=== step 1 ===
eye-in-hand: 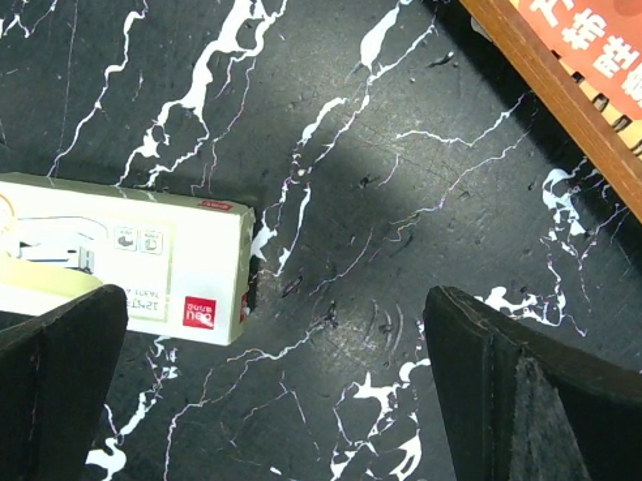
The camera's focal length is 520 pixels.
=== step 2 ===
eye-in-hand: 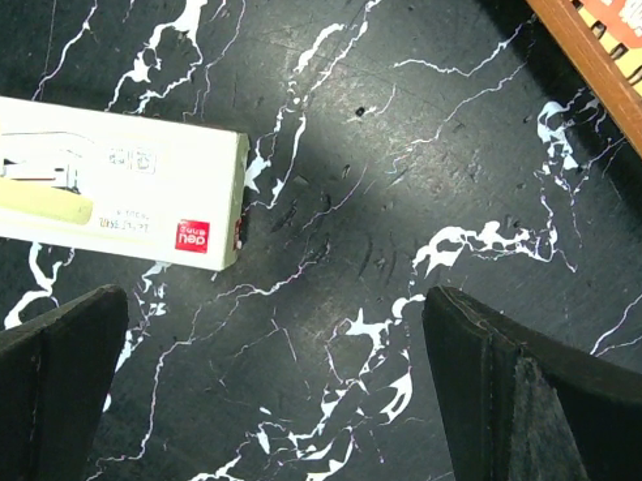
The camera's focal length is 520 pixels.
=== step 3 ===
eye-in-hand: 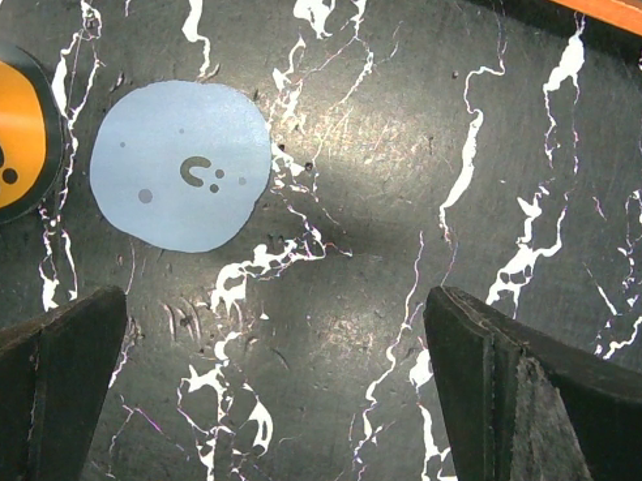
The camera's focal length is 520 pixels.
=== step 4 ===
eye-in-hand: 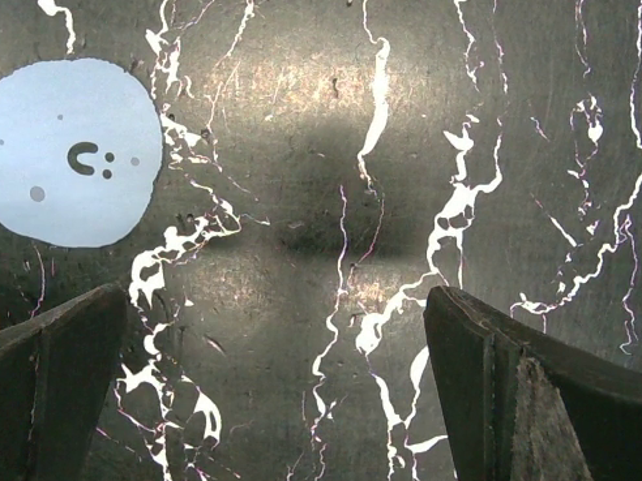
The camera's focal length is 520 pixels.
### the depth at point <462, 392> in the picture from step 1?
118 mm

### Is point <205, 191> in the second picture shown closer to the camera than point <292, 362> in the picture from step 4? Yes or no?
yes

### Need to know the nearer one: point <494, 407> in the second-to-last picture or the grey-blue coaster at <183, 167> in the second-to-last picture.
point <494, 407> in the second-to-last picture

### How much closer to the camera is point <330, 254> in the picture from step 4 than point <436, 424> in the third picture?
36 mm

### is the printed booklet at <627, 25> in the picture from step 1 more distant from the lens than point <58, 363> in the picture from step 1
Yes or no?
yes

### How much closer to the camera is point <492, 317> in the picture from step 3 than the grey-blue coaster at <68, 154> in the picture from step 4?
106 mm

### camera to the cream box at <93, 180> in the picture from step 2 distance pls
190 mm

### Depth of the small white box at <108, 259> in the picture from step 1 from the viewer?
198 mm

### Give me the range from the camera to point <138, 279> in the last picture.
234 mm

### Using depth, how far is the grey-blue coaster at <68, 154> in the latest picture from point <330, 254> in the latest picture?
124 mm

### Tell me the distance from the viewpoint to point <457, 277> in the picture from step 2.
238 mm

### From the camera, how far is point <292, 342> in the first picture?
241 mm

